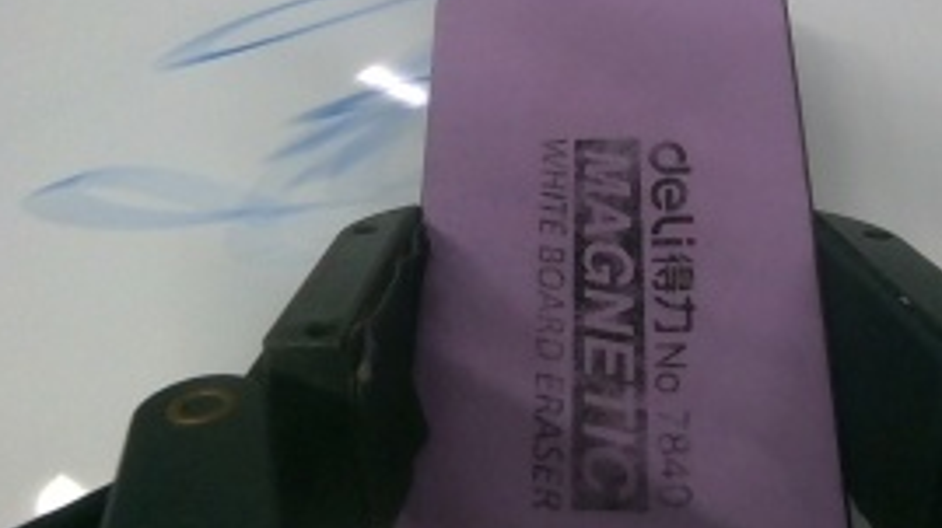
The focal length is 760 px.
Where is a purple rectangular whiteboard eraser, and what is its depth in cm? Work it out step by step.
Pixel: (621, 522)
Opposite edges: (425, 295), (817, 295)
Span in the image = 817 - 425 = 392 px
Real span: about 4.4 cm
Depth = focal length * real span / span in the image = 760 * 4.4 / 392 = 8.5 cm
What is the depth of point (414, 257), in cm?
8.7
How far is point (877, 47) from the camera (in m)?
0.133
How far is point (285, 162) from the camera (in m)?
0.140
